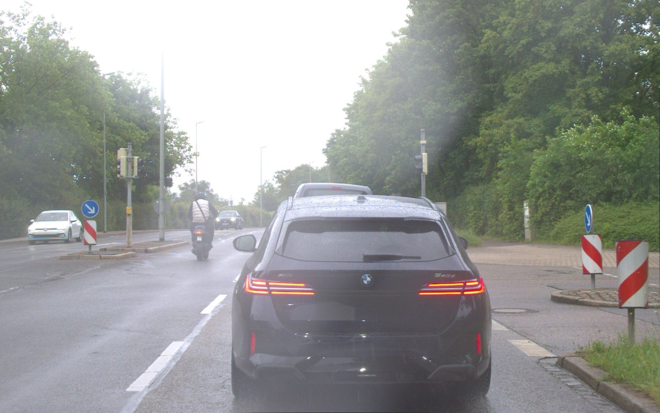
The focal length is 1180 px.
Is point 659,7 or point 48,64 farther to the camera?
point 48,64

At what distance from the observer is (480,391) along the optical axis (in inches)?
298

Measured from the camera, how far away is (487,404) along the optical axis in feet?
24.9

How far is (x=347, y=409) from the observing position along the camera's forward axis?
747 cm

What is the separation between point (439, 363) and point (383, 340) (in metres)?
0.39

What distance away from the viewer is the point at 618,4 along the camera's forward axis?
49.5 metres

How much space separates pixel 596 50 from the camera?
46.1 m

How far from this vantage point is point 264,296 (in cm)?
758

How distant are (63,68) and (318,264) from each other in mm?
66978

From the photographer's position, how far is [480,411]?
7756 millimetres

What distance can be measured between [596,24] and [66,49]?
3527cm

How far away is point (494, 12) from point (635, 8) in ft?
28.8

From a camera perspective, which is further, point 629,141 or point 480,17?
point 480,17

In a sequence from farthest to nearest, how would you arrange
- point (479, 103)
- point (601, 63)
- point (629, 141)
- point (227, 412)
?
point (479, 103)
point (601, 63)
point (629, 141)
point (227, 412)

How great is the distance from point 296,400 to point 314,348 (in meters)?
0.34

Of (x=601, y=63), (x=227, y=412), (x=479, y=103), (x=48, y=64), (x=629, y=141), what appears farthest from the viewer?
(x=48, y=64)

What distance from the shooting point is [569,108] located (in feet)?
149

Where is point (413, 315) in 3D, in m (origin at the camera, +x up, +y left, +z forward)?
(-0.72, -0.55, 7.52)

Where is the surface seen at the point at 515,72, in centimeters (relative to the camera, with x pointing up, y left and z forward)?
(561, -814, 5113)

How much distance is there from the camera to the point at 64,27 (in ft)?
238

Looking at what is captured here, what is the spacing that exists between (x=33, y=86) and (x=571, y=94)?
3917cm

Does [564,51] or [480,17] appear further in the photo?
[480,17]

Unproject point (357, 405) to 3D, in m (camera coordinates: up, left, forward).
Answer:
(-1.27, -0.19, 7.45)
